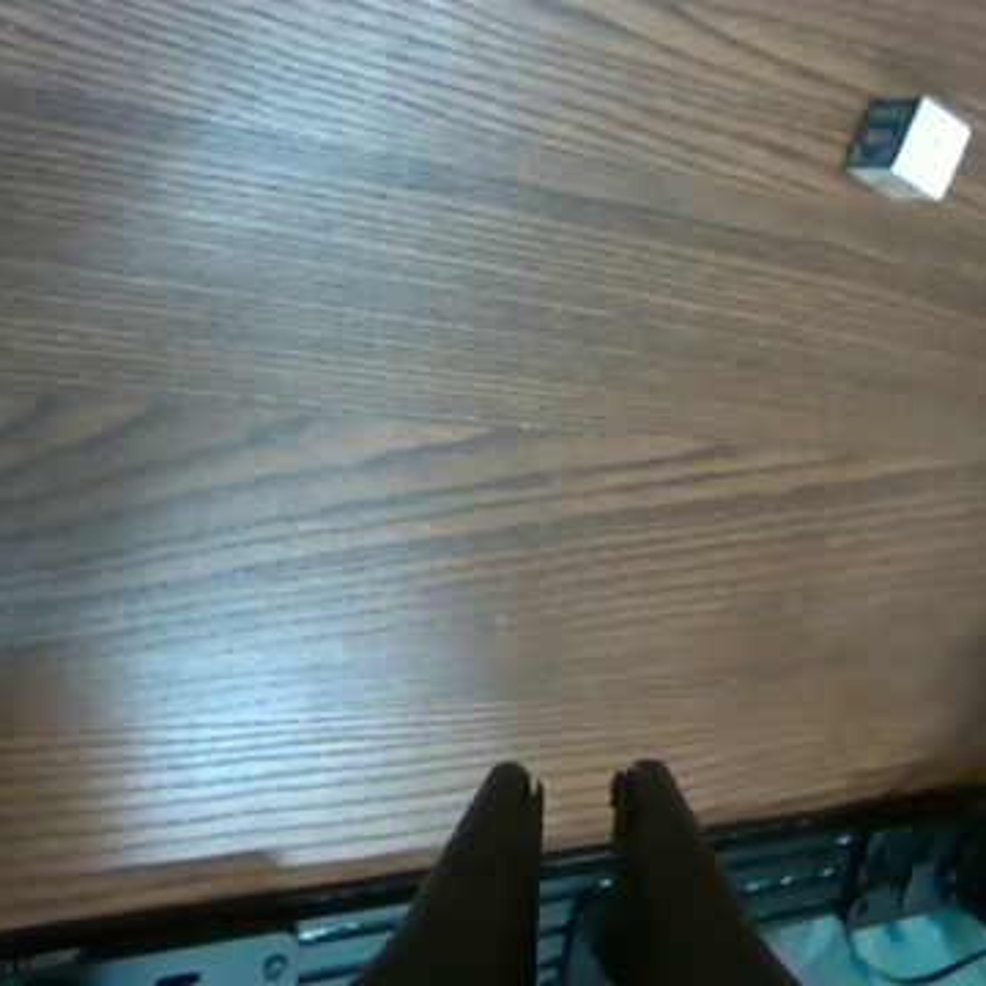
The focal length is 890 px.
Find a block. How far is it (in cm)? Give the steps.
Position in the image: (910, 146)
Endpoints: (867, 128), (958, 167)
Span in the image = √((958 − 867)² + (167 − 128)²) = 99 px
True span ≈ 4.0 cm
Depth = focal length × true span ÷ span in the image = 890 × 4.0 ÷ 99 = 36.0 cm
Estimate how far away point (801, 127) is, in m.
0.357
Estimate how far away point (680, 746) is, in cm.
43.9
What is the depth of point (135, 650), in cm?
31.6
